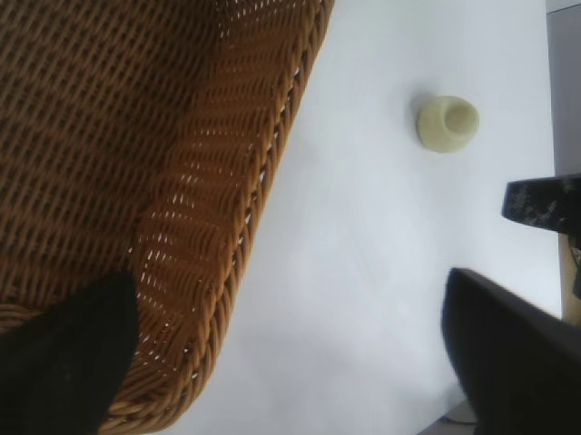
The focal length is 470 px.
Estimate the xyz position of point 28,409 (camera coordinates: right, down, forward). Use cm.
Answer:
(-4.3, 3.3, 7.5)

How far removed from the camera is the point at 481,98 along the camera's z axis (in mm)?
549

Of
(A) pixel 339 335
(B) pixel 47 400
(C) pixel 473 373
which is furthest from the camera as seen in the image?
(A) pixel 339 335

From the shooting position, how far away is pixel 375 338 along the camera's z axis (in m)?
0.45

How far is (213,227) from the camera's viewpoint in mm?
250

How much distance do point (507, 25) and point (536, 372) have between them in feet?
1.95

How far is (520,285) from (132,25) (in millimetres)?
556

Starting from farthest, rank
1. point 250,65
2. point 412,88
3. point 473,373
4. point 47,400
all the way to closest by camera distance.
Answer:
point 412,88
point 250,65
point 473,373
point 47,400

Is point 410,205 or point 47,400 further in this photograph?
point 410,205

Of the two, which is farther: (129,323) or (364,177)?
(364,177)

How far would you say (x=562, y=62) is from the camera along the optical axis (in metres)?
0.67

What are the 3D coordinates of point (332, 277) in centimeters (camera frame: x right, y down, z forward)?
(3.2, 6.3, 41.0)

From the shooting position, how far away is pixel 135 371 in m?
0.23

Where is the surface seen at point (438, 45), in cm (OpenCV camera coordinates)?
(14.9, -16.8, 49.4)

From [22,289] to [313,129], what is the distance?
9.45 inches

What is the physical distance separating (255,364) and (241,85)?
0.692ft

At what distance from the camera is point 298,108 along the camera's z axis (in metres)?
0.26

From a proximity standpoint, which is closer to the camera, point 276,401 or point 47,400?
point 47,400

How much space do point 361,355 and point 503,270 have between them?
0.26m

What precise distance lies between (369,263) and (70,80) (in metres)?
0.29

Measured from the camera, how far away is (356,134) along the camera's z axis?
42.3 cm

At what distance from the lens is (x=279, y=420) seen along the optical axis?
0.38 m

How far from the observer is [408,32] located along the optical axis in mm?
462
